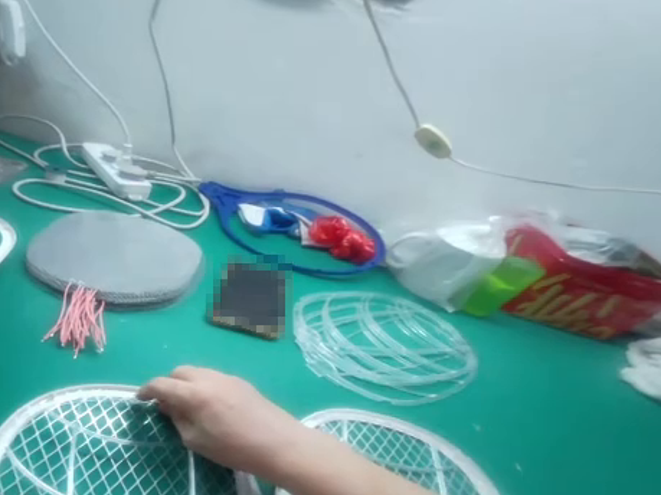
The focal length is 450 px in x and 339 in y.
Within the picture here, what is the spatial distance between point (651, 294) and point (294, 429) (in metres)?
0.667

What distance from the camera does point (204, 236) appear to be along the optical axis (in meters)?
0.587

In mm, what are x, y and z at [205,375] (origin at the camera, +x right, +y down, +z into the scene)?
(-80, 112, 286)

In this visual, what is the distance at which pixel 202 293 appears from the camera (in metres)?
0.462

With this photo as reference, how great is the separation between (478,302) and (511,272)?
0.201 ft

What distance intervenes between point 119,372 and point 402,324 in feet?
1.204

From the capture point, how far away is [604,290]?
2.441ft

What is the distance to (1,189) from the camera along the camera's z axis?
50.3 cm

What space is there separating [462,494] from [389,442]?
69mm

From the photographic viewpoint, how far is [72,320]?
0.331m

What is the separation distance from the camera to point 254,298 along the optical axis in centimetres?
51.2

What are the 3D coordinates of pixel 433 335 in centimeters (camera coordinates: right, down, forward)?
(11.7, 13.9, 58.2)

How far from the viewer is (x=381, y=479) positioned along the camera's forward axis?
0.754ft

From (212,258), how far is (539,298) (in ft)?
1.523

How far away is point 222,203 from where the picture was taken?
2.278 ft

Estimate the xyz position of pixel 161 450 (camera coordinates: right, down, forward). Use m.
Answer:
(-0.108, 0.180, 0.264)

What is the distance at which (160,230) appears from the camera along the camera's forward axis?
54.4 cm
